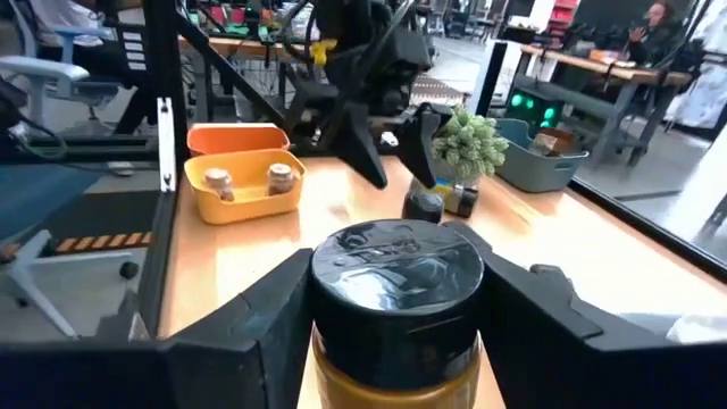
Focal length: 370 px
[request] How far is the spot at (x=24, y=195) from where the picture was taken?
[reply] About 102.4 centimetres.
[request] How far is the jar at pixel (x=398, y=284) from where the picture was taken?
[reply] About 8.7 centimetres.
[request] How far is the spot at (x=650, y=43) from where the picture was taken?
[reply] About 331.6 centimetres.
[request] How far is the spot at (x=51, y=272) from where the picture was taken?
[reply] About 143.6 centimetres.
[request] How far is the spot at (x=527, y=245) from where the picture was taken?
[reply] About 54.1 centimetres.
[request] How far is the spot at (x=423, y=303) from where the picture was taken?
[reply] About 8.0 centimetres.
